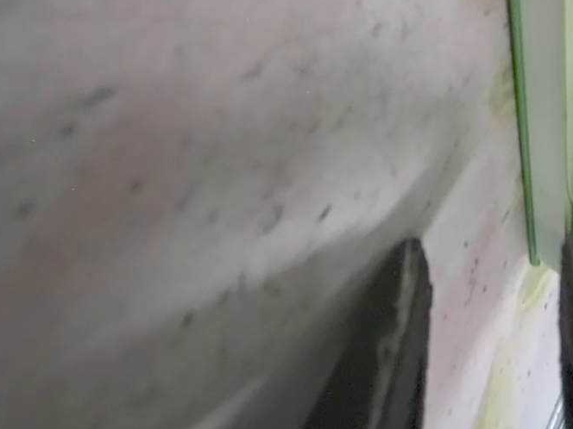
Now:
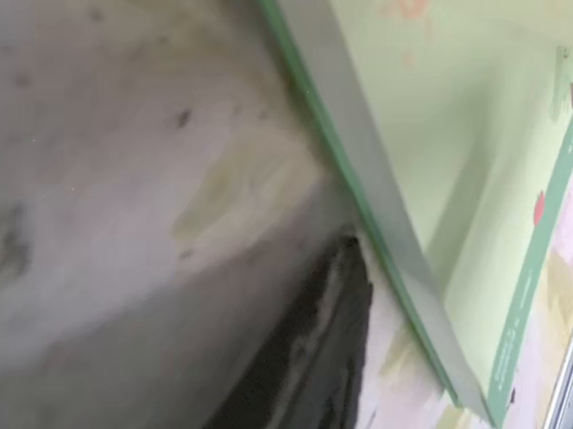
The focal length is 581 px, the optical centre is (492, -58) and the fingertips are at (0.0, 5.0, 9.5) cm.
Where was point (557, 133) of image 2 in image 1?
out of view
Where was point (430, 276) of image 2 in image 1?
[565, 105]
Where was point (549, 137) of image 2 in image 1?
out of view
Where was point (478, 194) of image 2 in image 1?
out of view
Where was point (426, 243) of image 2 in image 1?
[569, 79]
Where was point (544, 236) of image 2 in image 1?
out of view
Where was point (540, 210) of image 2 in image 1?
out of view
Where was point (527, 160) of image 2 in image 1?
out of view
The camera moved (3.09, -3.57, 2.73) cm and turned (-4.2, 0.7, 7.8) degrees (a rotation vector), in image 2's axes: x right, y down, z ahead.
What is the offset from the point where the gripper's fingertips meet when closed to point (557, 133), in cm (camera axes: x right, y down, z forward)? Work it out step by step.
In image 1: out of view, so can't triangulate
Estimated depth ≈ 15.9 cm
Right of the camera ≈ 1.8 cm
Down from the camera ≈ 4.9 cm
Offset = (right, down, depth) − fingertips = (1.8, 4.9, 15.9) − (0.0, 5.0, 9.5) = (1.8, -0.1, 6.4) cm
Would closing now pinch that exact spot? no
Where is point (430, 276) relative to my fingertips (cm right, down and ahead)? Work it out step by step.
In image 1: (565, 105)
Lens distortion: small
Without the rotation = (565, 105) rotated by (4.2, -0.7, -7.8) degrees = (575, 49)
Parallax in y = 49 − 276 = -227 px
Pixels from centre = 49 − (-58) = 107 px
Depth = (focal length × move down − pixels from centre × move ahead) ÷ parallax = (581 × (-3.57) − 107 × 2.73) ÷ (-227) = (-2074.17 − 292.11) ÷ (-227) = -2366.28 ÷ (-227) = 10.4 cm
Right of the camera ≈ -1.1 cm
Down from the camera ≈ 5.6 cm
Offset = (right, down, depth) − fingertips = (-1.1, 5.6, 10.4) − (0.0, 5.0, 9.5) = (-1.1, 0.6, 0.9) cm
Would closing now pinch that exact spot? maybe
